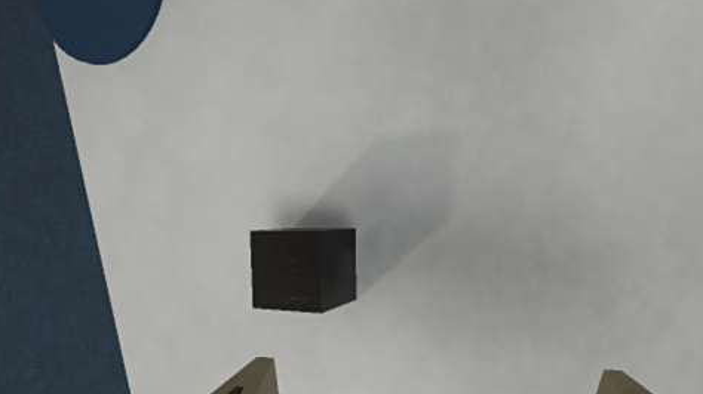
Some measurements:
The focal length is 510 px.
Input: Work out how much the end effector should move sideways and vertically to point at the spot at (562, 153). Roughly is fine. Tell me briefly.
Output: Go 0.06 meters right and 0.02 meters up.
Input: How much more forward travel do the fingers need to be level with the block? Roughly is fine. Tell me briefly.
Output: It's 0.10 meters.
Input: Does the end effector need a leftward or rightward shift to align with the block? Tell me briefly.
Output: Left, as far as I can tell.
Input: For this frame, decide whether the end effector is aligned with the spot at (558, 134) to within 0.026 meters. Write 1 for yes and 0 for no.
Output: 0
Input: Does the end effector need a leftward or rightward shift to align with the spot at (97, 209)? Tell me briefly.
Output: Looks like left.
